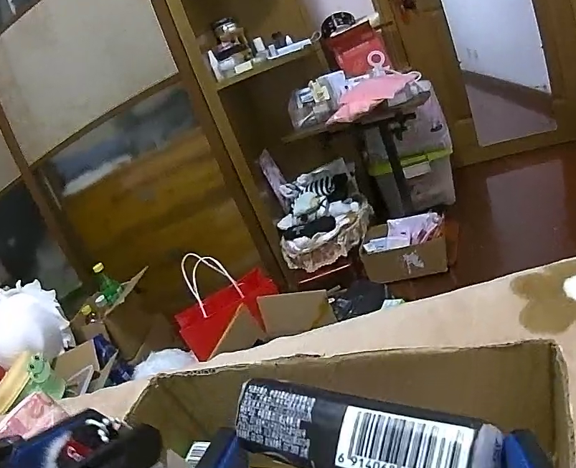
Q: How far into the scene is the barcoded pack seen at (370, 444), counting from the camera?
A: About 0.087 metres.
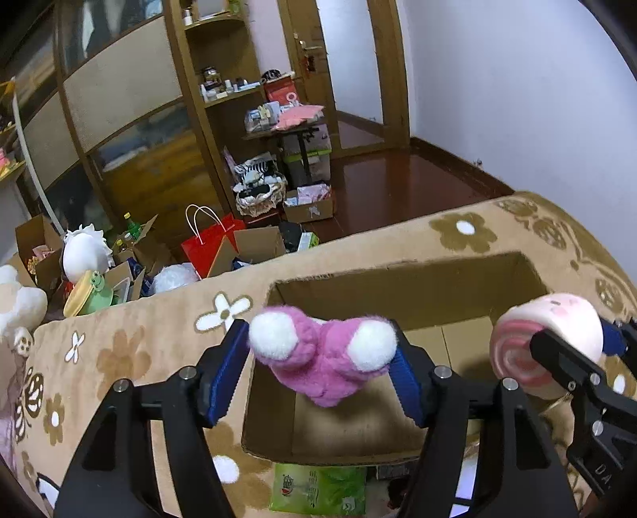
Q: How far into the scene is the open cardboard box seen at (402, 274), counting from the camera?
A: About 0.197 metres.
